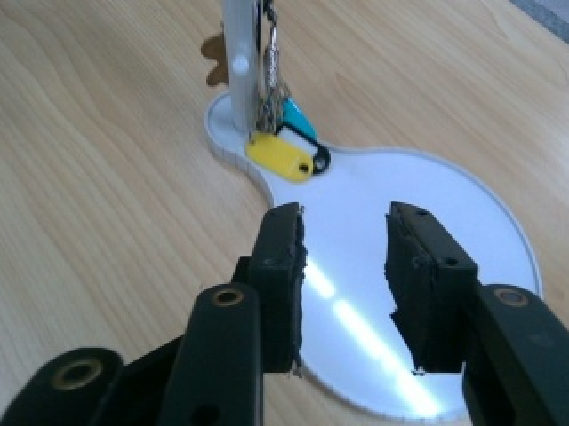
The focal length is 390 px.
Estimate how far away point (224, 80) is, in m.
0.256
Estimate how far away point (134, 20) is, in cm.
31.4
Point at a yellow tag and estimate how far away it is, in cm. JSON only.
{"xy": [269, 151], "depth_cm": 25.7}
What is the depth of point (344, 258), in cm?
23.4
